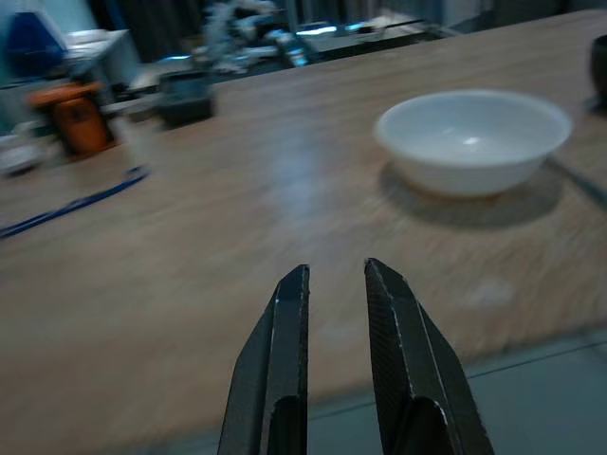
Prompt: What distance separates the spot at pixel [591, 272] from the camera, in cm? Digits only.
Response: 23.6

Prompt: Work out whether the spot at pixel [495, 248] or the spot at pixel [104, 154] is the more distant one.
Response: spot at pixel [104, 154]

Prompt: What's the depth of the spot at pixel [427, 264] in this frame, in cm? Digits only.
Response: 26.3

Prompt: Which sits in front relative to the camera, the spot at pixel [140, 430] or the spot at pixel [579, 106]?
Response: spot at pixel [140, 430]

Prompt: Looking at this photo, what's the depth of the spot at pixel [395, 252], in cm? Digits only.
Response: 27.8

